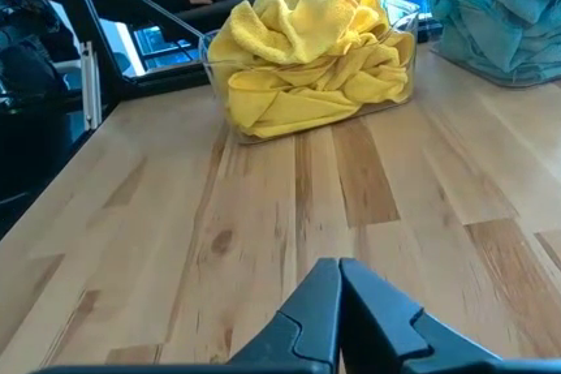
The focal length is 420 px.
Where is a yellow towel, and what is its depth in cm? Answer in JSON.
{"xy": [310, 59], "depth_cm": 44.9}
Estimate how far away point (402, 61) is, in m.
0.501
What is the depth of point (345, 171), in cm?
42.4
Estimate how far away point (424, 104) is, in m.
0.512
